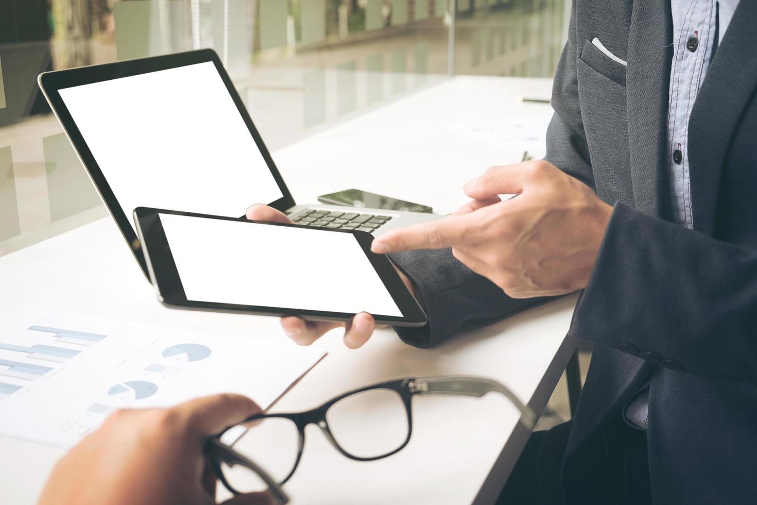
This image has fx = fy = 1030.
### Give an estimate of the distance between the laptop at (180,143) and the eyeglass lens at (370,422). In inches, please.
about 14 in

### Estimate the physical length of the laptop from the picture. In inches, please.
about 15 in

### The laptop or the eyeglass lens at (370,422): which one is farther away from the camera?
the laptop

